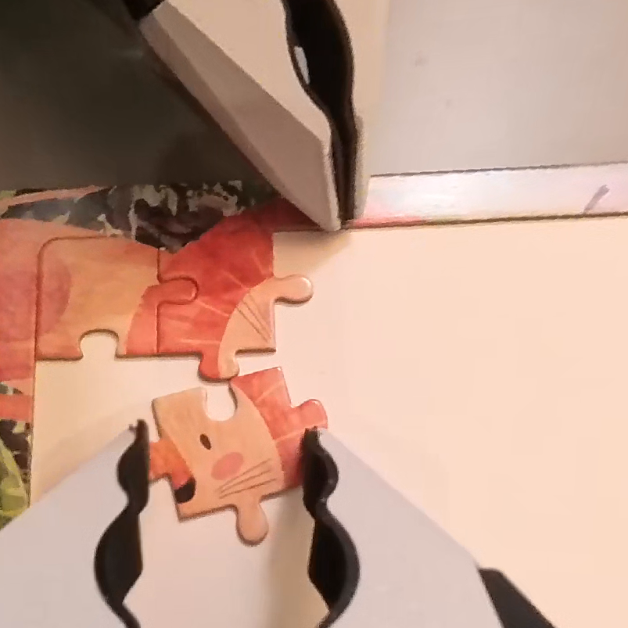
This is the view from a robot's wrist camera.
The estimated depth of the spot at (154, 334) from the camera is 17 centimeters.
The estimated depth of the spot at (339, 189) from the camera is 18 centimeters.
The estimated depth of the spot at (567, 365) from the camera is 17 centimeters.
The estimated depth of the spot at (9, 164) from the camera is 19 centimeters.
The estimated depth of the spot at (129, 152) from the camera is 19 centimeters.
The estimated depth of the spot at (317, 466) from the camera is 12 centimeters.
